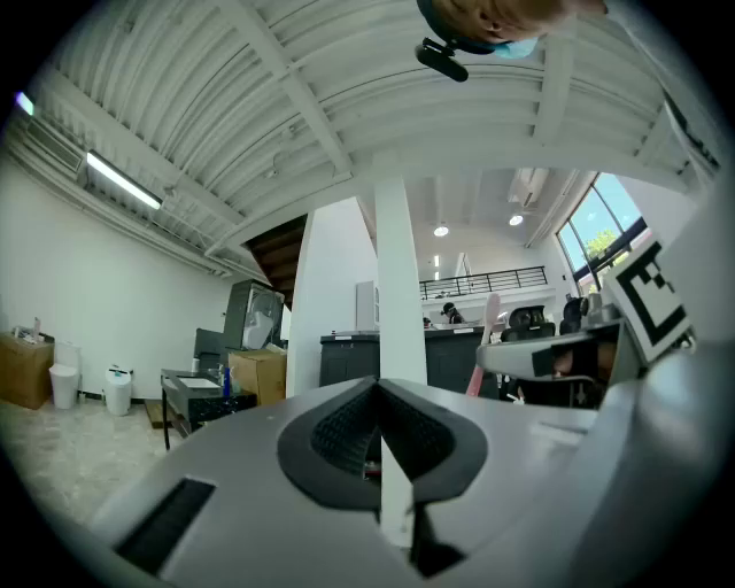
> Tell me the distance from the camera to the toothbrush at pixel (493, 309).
0.15m.
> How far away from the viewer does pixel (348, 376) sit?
1.16m.
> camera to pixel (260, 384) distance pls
1.05m.
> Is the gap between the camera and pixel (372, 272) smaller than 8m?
Yes.
